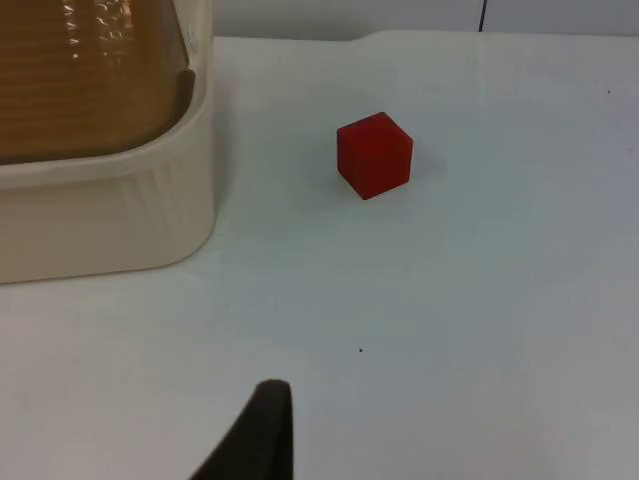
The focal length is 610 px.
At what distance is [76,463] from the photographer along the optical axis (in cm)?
40.1

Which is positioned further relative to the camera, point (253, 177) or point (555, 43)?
point (555, 43)

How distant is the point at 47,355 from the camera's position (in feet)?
1.505

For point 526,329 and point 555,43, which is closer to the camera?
point 526,329

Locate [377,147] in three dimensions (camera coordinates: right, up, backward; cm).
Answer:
(5.1, 9.4, -52.2)

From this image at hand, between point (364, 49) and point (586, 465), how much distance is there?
512 mm

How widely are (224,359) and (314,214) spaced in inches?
6.40

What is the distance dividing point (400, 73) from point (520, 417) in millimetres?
416

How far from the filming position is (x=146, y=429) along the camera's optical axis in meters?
0.415

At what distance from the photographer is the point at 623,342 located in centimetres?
44.4

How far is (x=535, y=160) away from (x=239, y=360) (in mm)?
338

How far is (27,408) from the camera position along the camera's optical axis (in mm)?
430

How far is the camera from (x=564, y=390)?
0.420 m

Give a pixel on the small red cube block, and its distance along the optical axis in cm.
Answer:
(374, 155), 51.6 cm

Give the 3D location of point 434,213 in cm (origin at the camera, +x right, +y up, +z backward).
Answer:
(10.3, 3.9, -53.7)

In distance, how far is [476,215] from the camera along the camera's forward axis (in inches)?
20.99

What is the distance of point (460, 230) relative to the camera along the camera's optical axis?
20.58 inches

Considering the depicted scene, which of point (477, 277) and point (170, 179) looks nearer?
point (170, 179)
